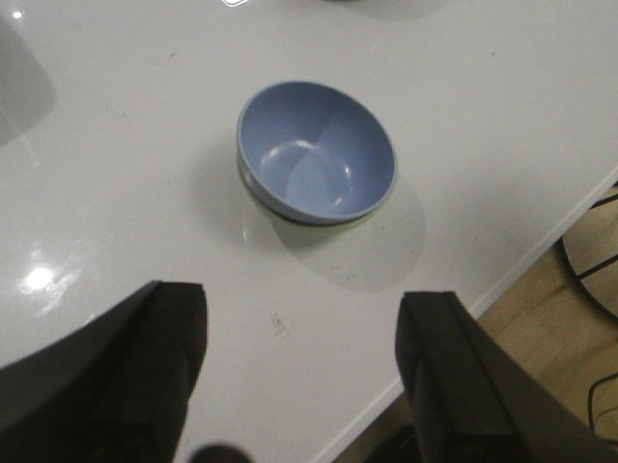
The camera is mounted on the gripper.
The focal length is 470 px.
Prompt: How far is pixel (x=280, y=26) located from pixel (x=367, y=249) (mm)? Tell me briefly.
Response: roughly 287 mm

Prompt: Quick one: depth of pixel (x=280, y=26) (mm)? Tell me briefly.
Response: That's 543 mm.

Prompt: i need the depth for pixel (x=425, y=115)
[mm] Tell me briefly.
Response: Its depth is about 498 mm.

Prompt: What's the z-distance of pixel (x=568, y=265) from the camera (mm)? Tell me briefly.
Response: Roughly 1361 mm.

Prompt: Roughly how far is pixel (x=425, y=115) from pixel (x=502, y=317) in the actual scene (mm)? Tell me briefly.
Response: 953 mm

